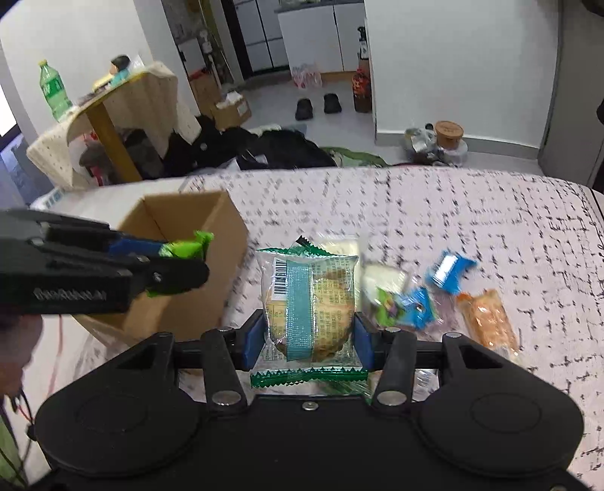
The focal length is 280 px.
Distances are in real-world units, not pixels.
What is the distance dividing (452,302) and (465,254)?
3.08 inches

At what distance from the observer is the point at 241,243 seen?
1.150 ft

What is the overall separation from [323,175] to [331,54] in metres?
2.207

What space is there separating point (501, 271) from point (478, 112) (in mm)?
1203

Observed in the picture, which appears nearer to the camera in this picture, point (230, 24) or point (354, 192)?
point (354, 192)

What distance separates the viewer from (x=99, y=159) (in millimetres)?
1147

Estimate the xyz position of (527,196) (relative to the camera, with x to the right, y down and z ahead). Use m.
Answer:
(0.337, -0.081, 0.335)

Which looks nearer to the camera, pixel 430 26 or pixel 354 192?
pixel 354 192

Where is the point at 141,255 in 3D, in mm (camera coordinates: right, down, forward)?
(-88, 4, 129)

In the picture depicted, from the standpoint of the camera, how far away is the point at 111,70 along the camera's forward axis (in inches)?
21.74

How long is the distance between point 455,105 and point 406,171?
3.327 feet

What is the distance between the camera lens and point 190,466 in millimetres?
35

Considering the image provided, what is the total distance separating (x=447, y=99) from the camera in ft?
3.535

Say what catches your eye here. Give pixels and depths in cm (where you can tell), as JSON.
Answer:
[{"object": "clear-wrapped biscuit", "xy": [312, 302]}, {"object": "blue wrapper", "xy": [449, 274], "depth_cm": 27.1}, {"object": "cork-lidded jar", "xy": [449, 133], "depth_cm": 107.0}, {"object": "green-and-blue pack", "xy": [406, 308], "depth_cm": 25.0}, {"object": "cloth-draped side table", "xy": [113, 113]}, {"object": "orange cracker sleeve", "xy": [487, 321], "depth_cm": 22.6}]

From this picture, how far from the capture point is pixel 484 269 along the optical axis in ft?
0.940

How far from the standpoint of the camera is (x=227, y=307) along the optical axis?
0.334m

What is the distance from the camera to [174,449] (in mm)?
37

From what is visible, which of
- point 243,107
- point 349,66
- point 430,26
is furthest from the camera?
point 349,66
